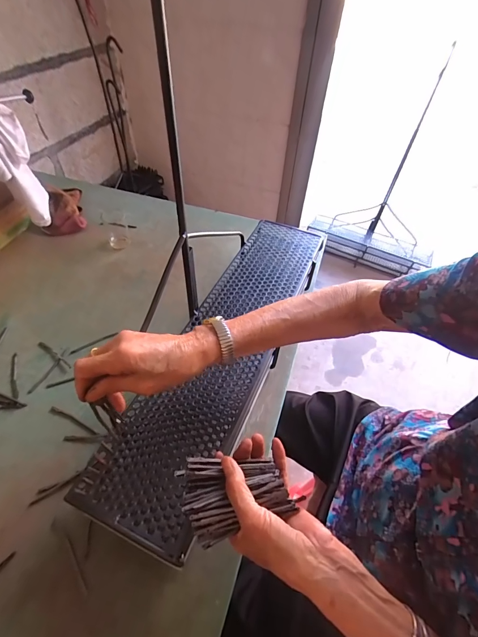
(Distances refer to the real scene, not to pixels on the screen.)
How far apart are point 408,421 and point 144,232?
74.3 centimetres

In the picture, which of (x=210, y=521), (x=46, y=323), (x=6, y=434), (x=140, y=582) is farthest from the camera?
(x=46, y=323)

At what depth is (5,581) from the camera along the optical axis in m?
0.369

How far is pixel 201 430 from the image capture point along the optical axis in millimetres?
419

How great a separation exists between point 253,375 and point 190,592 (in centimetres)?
26.6

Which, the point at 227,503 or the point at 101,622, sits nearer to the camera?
the point at 227,503

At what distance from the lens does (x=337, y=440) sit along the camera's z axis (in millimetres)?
565

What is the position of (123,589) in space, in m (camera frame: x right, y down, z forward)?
(-0.134, 0.315, 0.369)

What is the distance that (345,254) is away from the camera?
1.717 m

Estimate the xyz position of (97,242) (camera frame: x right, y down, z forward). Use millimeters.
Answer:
(-349, -188, 787)

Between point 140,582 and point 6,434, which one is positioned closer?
point 140,582

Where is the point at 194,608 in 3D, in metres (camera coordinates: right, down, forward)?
(-0.050, 0.326, 0.358)

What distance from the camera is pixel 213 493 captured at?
0.316 meters

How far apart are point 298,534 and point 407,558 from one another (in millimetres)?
139

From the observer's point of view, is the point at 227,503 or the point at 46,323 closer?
the point at 227,503

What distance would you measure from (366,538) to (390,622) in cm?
14.1

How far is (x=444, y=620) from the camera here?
27.3 cm

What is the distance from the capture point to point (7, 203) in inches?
28.86

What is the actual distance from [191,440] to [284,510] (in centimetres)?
14.7

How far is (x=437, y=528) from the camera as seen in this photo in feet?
0.953

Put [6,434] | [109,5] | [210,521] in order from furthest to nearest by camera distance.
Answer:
[109,5] → [6,434] → [210,521]

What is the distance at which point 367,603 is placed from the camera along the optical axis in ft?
0.839

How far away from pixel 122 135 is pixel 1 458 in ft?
4.574
